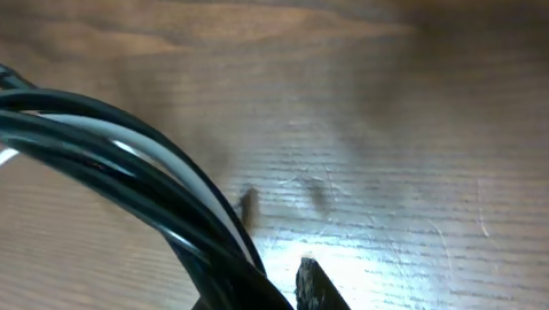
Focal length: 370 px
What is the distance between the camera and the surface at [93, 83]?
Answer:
Roughly 20.5 cm.
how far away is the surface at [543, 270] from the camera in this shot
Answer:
14.8 cm or so.
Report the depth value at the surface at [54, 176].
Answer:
Estimated at 22.6 cm.
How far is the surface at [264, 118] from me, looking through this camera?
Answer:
I'd estimate 17.6 cm.
